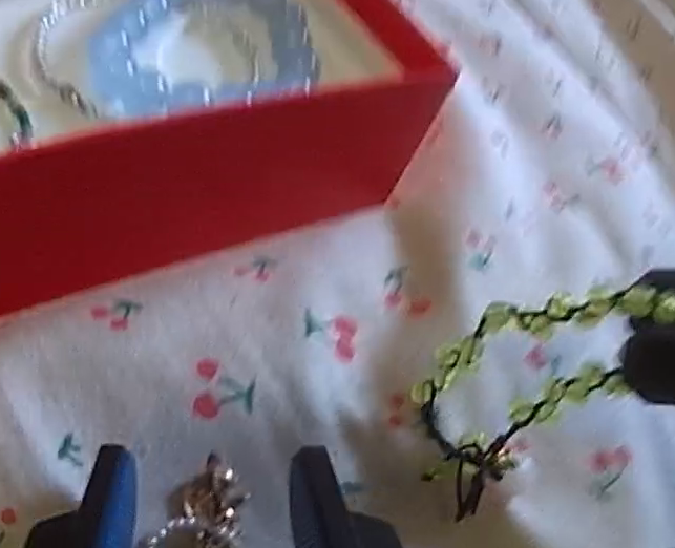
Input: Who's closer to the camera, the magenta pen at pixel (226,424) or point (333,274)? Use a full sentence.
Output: I can't tell, because I don't see any magenta pen.
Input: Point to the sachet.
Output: I don't see any sachet in this image.
Input: Locate the red box and estimate the distance from the camera (meters).
Output: (68,212), 0.123m
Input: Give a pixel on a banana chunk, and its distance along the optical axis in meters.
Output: I don't see any banana chunk in this image.
